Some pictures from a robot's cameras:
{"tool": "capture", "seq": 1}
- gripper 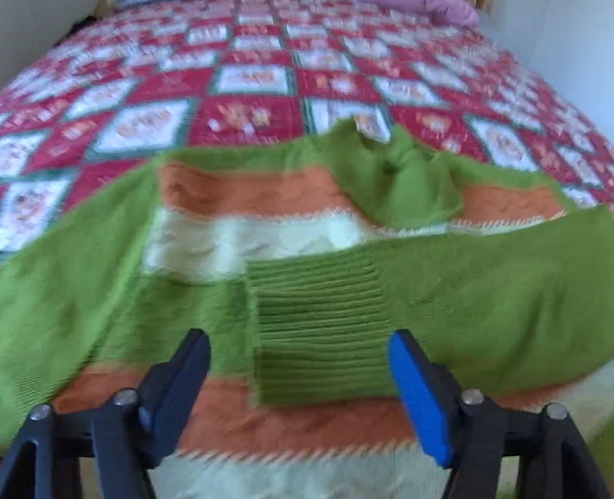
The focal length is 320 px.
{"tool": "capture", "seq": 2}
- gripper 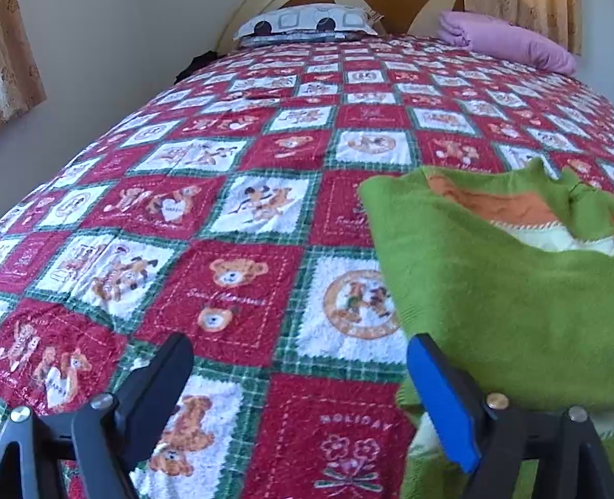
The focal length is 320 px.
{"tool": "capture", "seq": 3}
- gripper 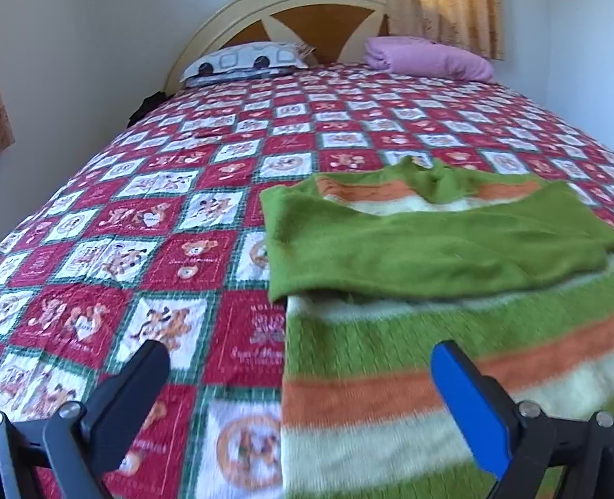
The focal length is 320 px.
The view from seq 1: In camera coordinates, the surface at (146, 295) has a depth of 5.6 inches.
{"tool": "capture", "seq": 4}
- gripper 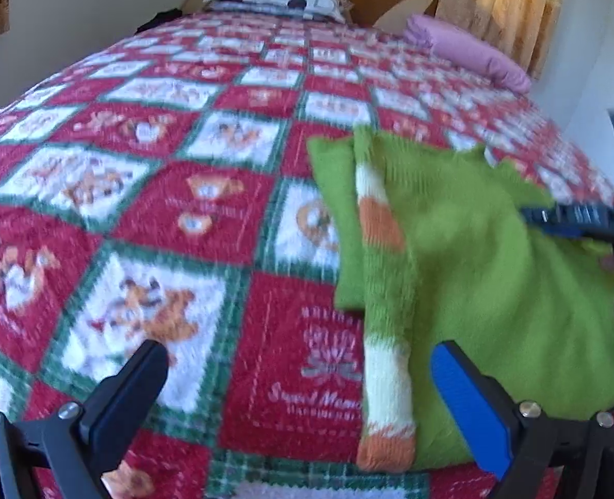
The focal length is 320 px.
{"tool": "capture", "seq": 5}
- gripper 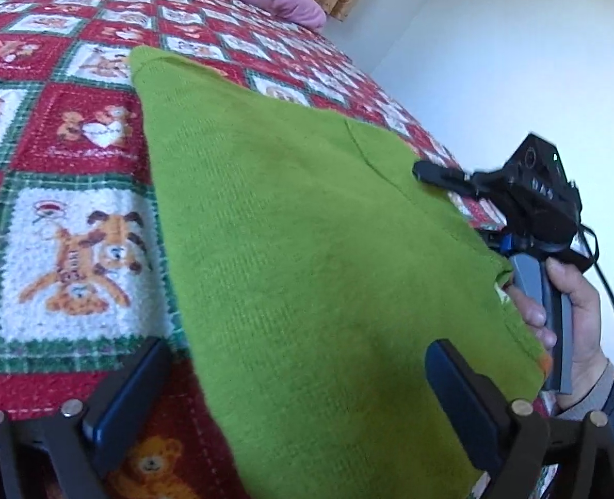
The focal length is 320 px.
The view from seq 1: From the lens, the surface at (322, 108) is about 10.9 inches away.
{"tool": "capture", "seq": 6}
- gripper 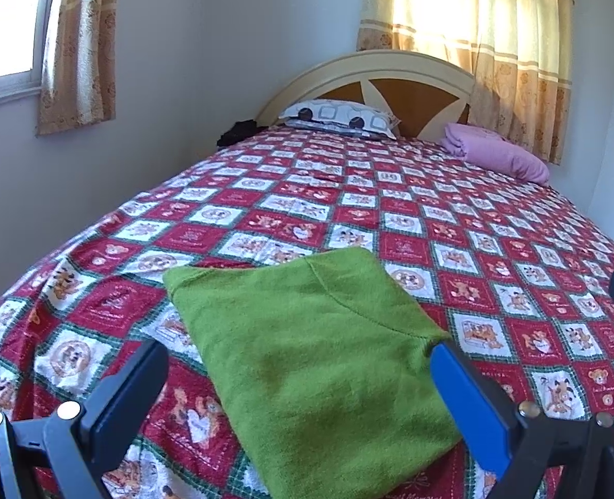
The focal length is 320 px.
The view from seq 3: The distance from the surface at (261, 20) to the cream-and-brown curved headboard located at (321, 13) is 12.7 inches.
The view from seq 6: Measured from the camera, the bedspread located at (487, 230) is 23.9 inches away.
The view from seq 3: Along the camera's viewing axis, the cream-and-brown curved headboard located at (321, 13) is 53.0 inches out.
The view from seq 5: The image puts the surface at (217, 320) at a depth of 3.8 inches.
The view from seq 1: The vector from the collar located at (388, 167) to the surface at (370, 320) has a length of 4.9 inches.
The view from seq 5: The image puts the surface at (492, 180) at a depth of 8.5 inches.
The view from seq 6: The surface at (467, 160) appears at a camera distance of 51.9 inches.
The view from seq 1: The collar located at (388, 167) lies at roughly 8.6 inches from the camera.
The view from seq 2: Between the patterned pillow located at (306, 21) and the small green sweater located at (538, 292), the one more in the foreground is the small green sweater.
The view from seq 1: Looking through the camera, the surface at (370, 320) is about 5.5 inches away.
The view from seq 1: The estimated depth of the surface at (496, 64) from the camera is 23.1 inches.
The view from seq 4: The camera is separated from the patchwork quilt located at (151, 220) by 7.1 inches.
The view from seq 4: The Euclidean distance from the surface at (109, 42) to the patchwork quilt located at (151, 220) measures 74.6 inches.
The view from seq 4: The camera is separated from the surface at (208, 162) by 9.2 inches.
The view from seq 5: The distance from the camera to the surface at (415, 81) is 66.1 inches.
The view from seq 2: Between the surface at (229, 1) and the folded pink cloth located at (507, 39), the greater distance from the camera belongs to the surface at (229, 1).
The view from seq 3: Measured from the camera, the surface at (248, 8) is 52.1 inches away.
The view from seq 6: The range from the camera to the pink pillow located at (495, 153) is 50.4 inches.
